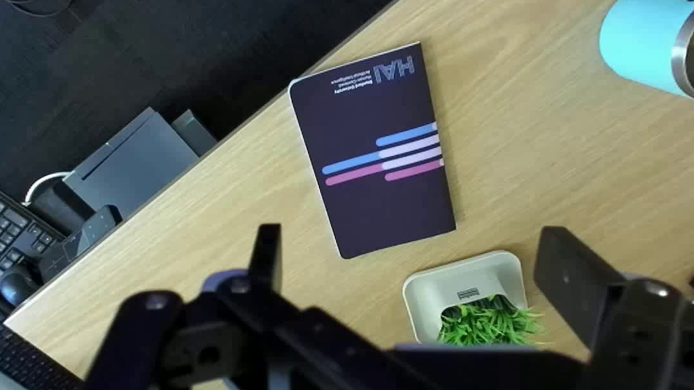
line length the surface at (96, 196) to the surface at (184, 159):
34 centimeters
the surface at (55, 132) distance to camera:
127 centimeters
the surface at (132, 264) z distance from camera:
53 centimeters
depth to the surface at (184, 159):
116 centimeters
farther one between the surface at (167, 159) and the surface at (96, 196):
the surface at (167, 159)
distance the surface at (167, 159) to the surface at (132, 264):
62 centimeters
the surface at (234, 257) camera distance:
54 centimeters
